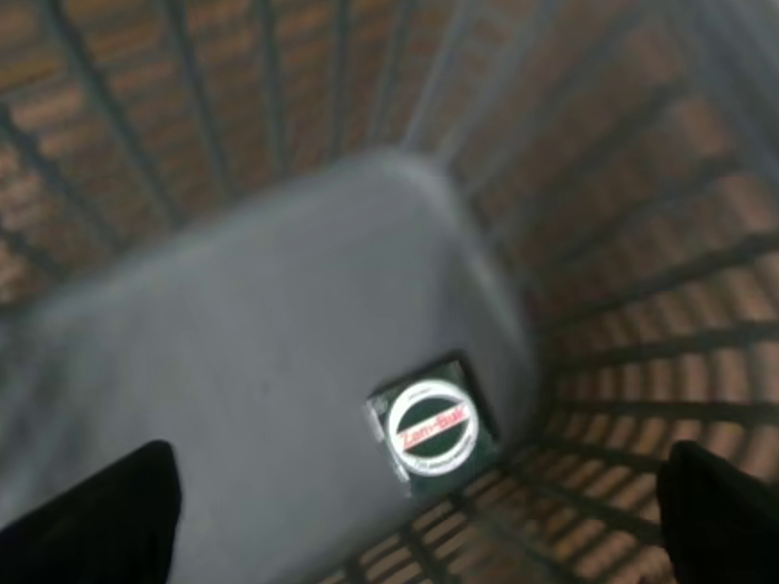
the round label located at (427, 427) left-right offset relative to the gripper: right by 0.8 centimetres
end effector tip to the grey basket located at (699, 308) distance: 21.4 centimetres
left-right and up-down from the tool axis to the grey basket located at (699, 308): right by 13.0 centimetres, then down by 5.9 centimetres
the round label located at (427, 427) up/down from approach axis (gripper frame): down by 17.2 centimetres
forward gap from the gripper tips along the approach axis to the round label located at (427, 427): 20.8 centimetres
